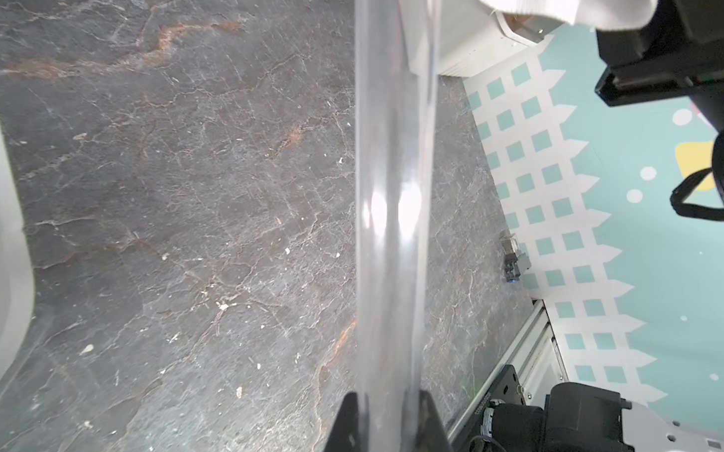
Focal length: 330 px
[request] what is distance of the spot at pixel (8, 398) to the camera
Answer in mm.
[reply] 165
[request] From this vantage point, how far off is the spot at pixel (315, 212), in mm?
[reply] 311
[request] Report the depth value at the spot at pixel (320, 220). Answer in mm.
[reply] 313
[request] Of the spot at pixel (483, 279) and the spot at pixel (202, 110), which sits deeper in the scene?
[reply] spot at pixel (483, 279)
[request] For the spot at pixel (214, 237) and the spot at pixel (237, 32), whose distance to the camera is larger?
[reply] spot at pixel (237, 32)
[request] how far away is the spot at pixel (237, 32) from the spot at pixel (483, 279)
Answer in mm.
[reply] 431
